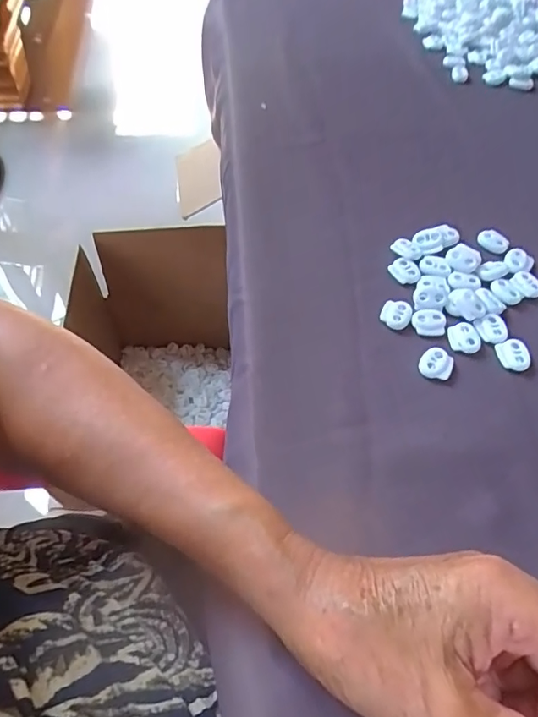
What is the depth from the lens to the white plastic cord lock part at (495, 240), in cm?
37.7
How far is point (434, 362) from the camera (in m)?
0.31
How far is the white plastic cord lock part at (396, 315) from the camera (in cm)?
33.7
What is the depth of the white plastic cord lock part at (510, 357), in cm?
32.1
